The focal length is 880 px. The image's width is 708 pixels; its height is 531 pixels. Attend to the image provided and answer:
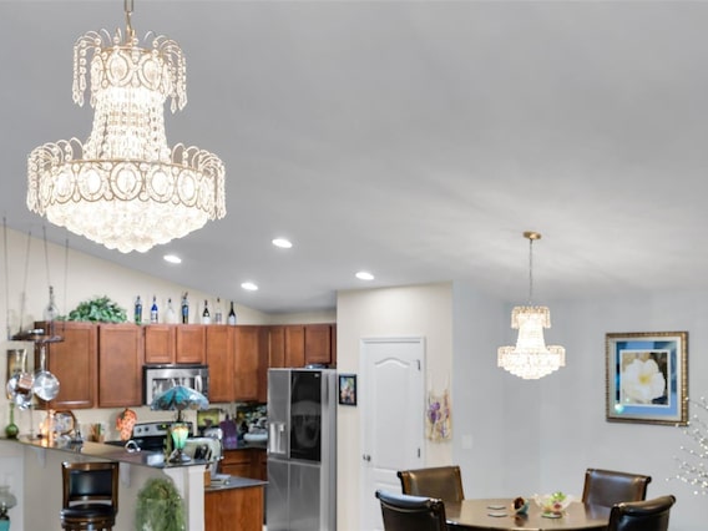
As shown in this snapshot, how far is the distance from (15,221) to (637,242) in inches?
214

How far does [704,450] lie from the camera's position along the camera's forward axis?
669 cm

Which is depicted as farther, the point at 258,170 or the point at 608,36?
the point at 258,170

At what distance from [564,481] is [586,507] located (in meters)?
1.87

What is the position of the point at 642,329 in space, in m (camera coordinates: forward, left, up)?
(7.15, -2.36, -0.52)

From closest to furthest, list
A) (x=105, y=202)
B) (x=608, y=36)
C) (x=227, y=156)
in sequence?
1. (x=105, y=202)
2. (x=608, y=36)
3. (x=227, y=156)

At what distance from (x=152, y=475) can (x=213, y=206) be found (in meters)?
4.07

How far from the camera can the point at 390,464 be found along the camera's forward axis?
7.94 m

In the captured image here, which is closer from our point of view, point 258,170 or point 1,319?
point 258,170

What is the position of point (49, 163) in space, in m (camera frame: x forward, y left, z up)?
(2.67, 0.92, 0.31)

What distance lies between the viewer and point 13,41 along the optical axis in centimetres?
403

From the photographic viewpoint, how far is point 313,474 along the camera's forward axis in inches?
335

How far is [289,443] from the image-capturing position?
28.8 ft

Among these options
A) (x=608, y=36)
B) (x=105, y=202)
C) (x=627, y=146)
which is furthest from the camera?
(x=627, y=146)

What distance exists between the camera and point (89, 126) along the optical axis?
203 inches

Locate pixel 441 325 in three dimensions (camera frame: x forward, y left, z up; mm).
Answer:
(7616, -762, -524)

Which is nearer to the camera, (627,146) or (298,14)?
(298,14)

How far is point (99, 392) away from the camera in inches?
338

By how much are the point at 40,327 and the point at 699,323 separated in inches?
230

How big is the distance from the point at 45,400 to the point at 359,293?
118 inches

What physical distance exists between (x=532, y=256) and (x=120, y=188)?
4494mm

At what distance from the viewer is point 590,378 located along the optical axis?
751 cm

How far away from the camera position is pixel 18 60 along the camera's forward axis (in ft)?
14.0
